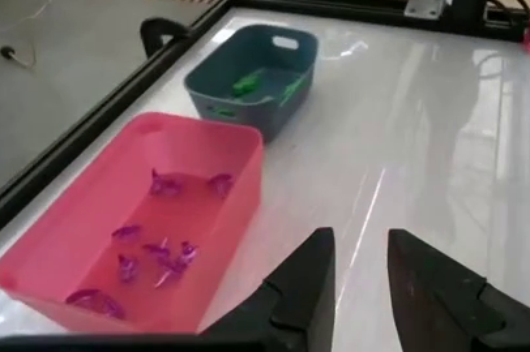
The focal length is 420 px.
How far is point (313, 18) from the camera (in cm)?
64.7
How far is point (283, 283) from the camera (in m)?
0.07
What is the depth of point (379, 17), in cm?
62.6
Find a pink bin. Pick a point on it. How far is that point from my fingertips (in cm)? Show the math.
Where the fingertips would meet: pixel (362, 247), depth ≈ 11.0 cm
Pink bin: pixel (60, 261), depth ≈ 31.4 cm
Forward = object depth - fingertip depth = 31.4 - 11.0 = 20.4 cm
Right of the fingertips ≈ -20.7 cm
Down from the fingertips ≈ 4.7 cm
Total distance = sqrt(forward^2 + right^2 + down^2) = sqrt(20.4^2 + (-20.7)^2 + 4.7^2) = 29.4 cm
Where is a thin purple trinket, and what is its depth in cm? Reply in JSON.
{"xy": [165, 184], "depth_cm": 39.8}
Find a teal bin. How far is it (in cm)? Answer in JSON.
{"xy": [248, 84], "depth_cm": 50.5}
